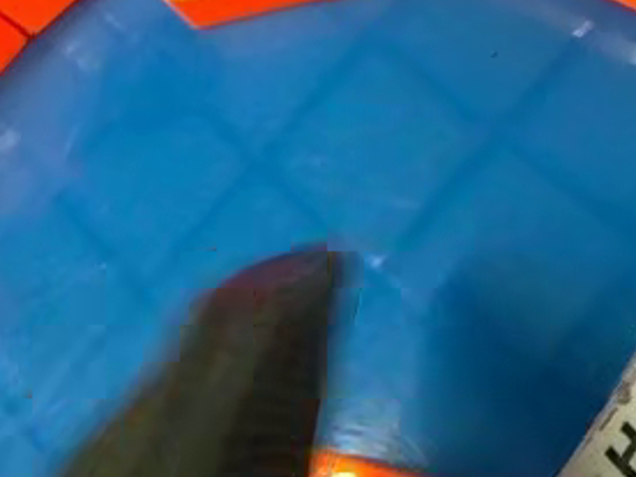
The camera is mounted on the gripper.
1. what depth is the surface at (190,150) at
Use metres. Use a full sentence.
The camera sees the surface at (190,150) at a depth of 0.14 metres.
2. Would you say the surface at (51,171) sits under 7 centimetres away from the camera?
no
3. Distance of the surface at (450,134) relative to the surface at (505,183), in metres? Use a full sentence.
From the surface at (505,183) to the surface at (450,134) it is 0.01 metres.
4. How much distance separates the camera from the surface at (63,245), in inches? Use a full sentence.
The distance from the camera to the surface at (63,245) is 6 inches.
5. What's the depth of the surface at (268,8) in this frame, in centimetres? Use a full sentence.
The distance between the lens and the surface at (268,8) is 14 centimetres.
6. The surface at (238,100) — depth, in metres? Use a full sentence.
The distance from the camera to the surface at (238,100) is 0.14 metres.
